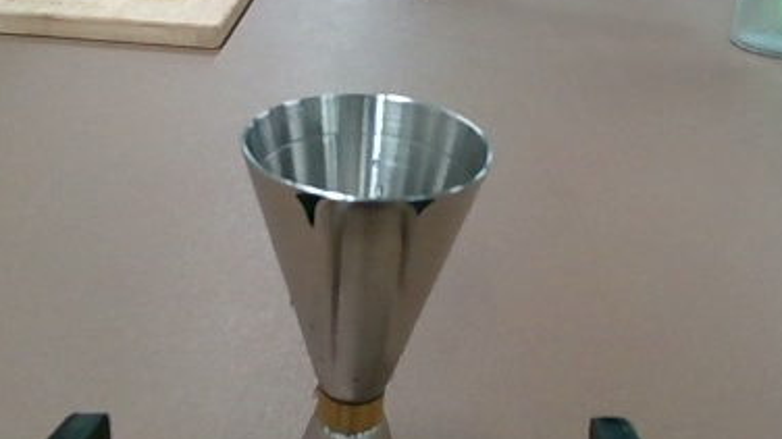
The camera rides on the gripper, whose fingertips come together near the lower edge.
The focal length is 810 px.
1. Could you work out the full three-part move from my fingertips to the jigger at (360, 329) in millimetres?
2 to the right, then 24 up, then 8 back
